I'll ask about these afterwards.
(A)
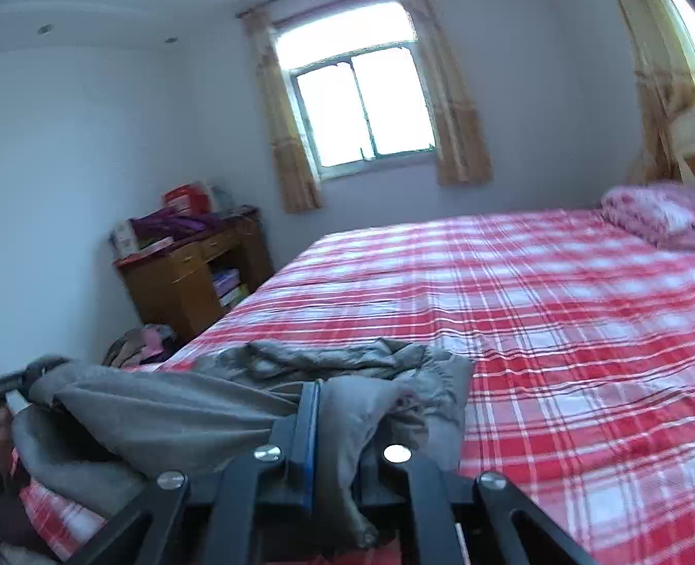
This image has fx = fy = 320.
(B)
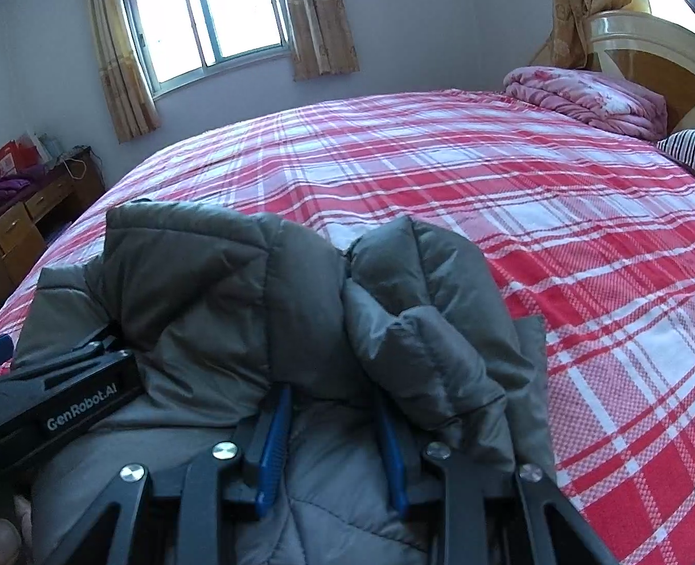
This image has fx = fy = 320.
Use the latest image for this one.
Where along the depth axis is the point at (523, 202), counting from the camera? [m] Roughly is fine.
0.3m
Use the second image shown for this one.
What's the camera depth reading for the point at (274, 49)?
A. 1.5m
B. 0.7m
A.
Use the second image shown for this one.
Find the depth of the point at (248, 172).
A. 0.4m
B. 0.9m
A.
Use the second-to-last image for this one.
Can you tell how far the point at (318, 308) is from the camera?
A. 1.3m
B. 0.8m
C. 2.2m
B.
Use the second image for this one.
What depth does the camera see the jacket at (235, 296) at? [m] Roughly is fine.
0.1m
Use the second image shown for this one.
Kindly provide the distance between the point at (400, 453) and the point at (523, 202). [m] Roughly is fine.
0.3m
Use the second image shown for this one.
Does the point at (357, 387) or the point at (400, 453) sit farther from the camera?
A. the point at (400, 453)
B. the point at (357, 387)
B.
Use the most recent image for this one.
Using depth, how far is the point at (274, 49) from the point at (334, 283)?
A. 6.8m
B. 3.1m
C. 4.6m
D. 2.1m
D.
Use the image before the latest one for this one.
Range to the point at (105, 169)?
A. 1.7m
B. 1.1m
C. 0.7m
A.
